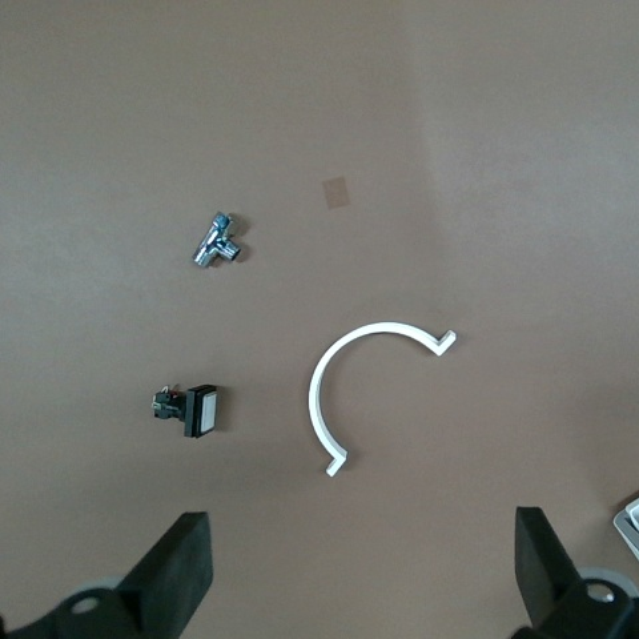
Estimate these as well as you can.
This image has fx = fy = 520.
gripper axis vs the white curved strip: inside 1 cm?
no
